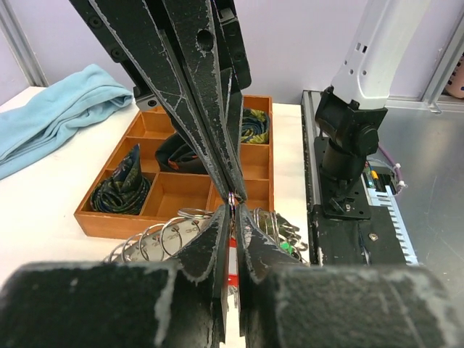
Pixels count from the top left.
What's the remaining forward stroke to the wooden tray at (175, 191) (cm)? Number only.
18
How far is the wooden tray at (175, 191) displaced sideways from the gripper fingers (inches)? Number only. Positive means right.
-4
